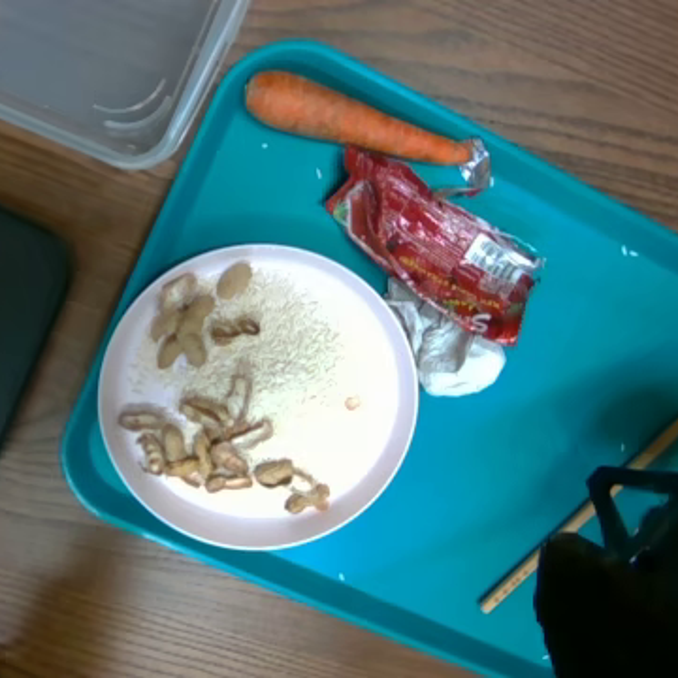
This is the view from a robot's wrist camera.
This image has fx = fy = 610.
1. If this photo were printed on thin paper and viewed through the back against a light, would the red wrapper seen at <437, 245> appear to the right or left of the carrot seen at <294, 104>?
left
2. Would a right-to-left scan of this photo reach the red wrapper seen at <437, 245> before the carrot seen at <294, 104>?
yes
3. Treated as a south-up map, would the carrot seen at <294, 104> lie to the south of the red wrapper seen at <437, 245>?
yes
